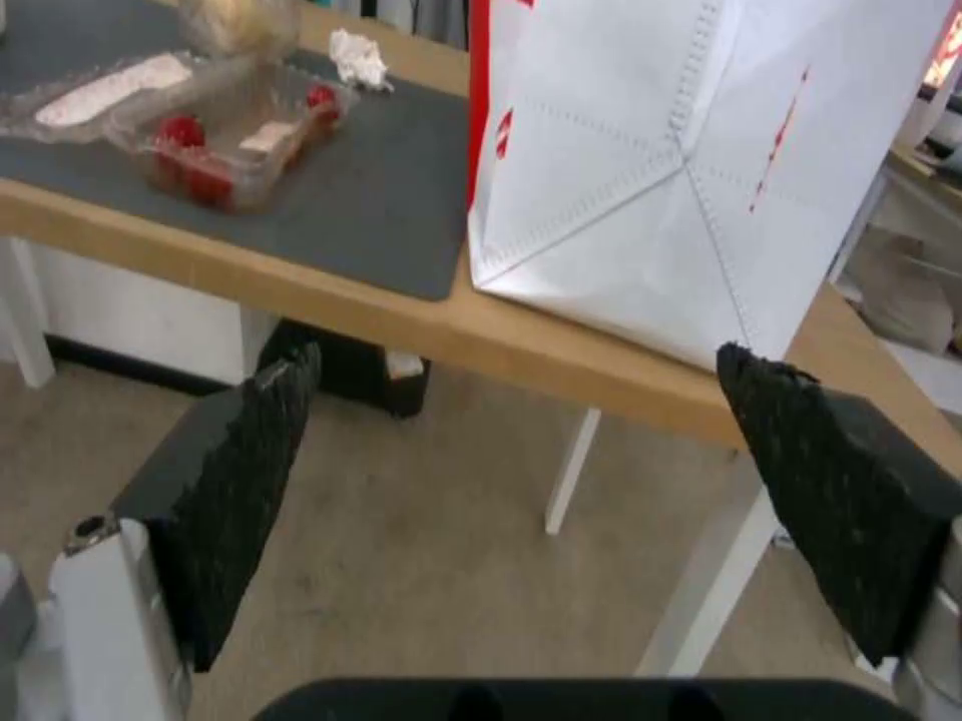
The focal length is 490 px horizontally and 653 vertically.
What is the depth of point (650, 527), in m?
1.354
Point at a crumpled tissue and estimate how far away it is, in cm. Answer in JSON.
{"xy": [358, 59], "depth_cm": 55.9}
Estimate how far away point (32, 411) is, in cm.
117.2
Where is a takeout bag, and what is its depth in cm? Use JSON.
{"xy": [681, 151], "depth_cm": 26.4}
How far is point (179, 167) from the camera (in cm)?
30.7
